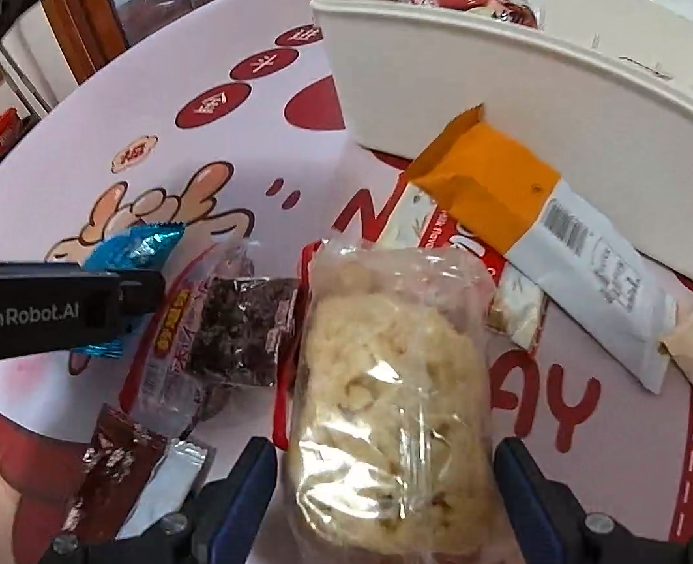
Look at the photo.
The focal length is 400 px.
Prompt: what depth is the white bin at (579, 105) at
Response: 0.118 m

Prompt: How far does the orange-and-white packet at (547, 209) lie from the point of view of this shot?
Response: 0.124 m

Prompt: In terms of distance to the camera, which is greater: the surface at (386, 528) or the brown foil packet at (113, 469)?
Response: the brown foil packet at (113, 469)

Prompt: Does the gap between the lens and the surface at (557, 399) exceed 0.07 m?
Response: yes

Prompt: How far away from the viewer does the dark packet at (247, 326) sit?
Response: 0.130 m

